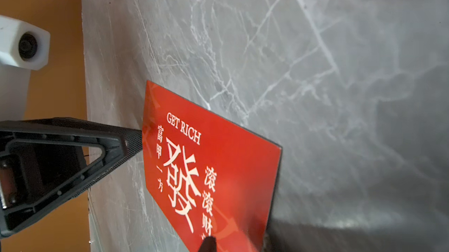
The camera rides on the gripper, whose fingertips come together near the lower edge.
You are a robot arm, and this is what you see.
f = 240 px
[INFO] the red card at [210, 165] left/right of gripper: Left.
[INFO] forward gap from fingertips along the gripper's pointing direction to the red card at [210, 165]: 4 cm.
